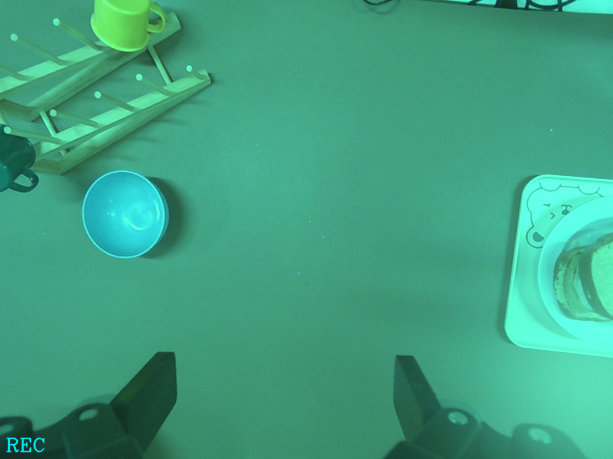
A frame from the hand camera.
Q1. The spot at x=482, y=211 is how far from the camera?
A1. roughly 0.575 meters

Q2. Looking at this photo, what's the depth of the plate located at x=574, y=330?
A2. roughly 0.544 meters

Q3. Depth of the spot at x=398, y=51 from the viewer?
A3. roughly 0.571 meters

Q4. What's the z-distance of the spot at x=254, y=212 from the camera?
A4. roughly 0.606 meters

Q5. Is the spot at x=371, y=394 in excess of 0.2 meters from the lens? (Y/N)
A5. Y

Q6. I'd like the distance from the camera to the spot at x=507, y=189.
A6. roughly 0.570 meters

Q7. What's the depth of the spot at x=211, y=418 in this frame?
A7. roughly 0.633 meters

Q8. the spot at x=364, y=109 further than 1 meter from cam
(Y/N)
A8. N

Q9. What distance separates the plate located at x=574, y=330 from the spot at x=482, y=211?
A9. roughly 0.219 meters

